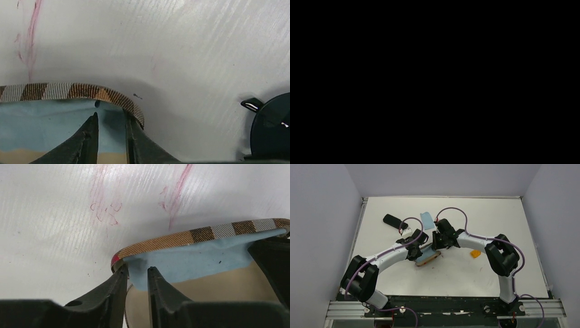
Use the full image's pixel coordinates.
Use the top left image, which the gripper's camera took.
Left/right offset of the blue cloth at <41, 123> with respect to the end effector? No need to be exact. left by 5 centimeters
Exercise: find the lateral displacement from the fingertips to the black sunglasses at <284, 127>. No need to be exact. right by 9 centimeters
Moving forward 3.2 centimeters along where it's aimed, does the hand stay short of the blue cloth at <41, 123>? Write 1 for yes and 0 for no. 0
